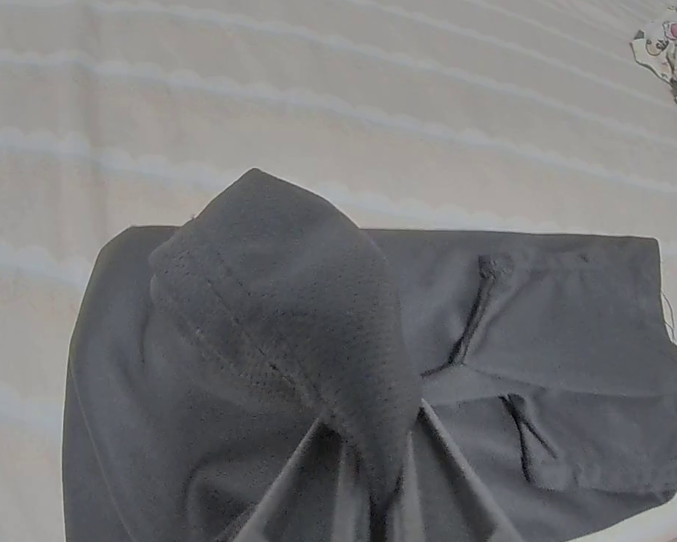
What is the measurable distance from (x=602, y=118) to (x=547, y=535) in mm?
395

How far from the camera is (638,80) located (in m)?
0.40

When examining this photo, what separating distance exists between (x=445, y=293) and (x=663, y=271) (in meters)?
0.24

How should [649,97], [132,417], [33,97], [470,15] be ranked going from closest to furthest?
1. [132,417]
2. [33,97]
3. [470,15]
4. [649,97]

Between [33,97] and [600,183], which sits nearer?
[33,97]

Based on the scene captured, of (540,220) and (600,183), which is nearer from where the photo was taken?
(540,220)

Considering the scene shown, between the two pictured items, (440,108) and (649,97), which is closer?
(440,108)

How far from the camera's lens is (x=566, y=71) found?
1.176ft

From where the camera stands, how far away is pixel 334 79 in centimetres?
27.6

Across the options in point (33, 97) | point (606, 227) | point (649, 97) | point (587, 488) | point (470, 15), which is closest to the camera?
point (587, 488)

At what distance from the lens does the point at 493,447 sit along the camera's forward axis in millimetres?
197

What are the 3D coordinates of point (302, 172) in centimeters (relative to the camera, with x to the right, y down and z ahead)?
(-2.4, -6.2, 24.3)

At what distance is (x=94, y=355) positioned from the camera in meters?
0.17

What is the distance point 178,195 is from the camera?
0.722 ft

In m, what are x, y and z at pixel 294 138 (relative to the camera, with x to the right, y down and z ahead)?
(-0.031, -0.088, 0.249)

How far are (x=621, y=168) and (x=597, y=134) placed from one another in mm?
44

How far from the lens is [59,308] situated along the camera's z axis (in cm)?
18.5

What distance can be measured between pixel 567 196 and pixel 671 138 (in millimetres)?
271

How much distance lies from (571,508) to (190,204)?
0.936ft

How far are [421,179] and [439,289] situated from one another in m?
0.09

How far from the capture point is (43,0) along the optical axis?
24.7 cm

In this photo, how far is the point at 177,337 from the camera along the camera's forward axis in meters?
0.17

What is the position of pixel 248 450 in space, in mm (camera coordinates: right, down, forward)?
(-39, 77, 161)
